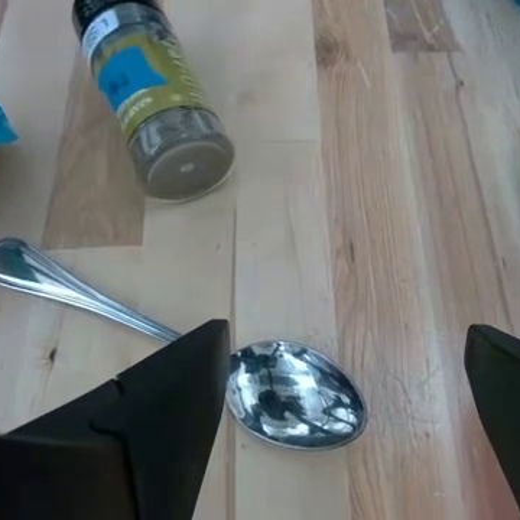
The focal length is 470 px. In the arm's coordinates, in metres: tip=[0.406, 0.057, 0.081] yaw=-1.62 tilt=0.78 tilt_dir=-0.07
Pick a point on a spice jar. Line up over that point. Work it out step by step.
Spice jar: pixel (152, 106)
Where the gripper would land: (331, 391)
Error right in the image ≈ -0.073 m
Error up in the image ≈ 0.109 m
Image right, in the arm's axes = (cos(yaw), sin(yaw)) = (cos(-1.62), sin(-1.62)) = (-0.049, -0.999)
Image up, in the arm's axes = (-sin(yaw), cos(yaw)) = (0.999, -0.049)
Move = error right · image right + error up · image up = -0.073 · (-0.049, -0.999) + 0.109 · (0.999, -0.049) = (0.112, 0.068) m
New position = tip + move = (0.406, 0.057) + (0.112, 0.068) = (0.518, 0.125) m
Distance to move = √(0.112² + 0.068²) = 0.131 m
Lined up to begin with (within 0.02 m)? 0.131 ≥ 0.02, so no
